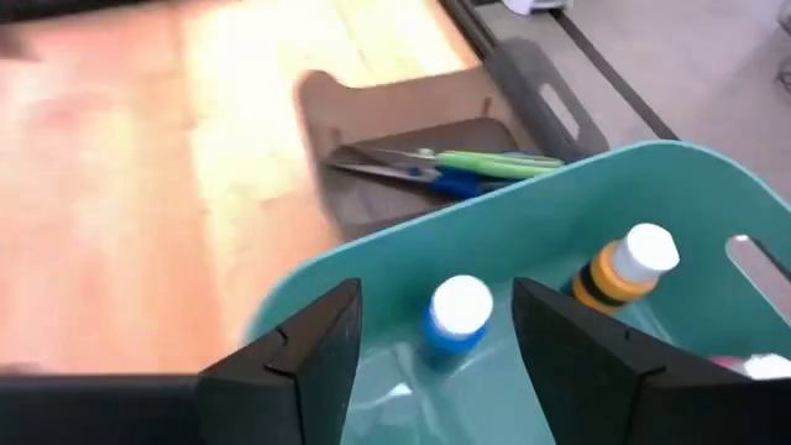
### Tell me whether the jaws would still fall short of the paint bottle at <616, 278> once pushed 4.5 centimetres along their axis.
yes

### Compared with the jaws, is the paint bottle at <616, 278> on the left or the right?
right

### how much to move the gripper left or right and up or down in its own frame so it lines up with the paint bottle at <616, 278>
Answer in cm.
11 centimetres to the right / 5 centimetres down

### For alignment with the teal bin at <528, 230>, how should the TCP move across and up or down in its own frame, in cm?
7 centimetres to the right / 3 centimetres down

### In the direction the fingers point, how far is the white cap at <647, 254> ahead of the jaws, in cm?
9 centimetres

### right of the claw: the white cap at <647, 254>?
yes

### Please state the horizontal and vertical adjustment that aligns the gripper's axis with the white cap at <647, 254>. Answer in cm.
12 centimetres to the right / 3 centimetres down

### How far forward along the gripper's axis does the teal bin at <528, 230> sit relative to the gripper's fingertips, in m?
0.13 metres

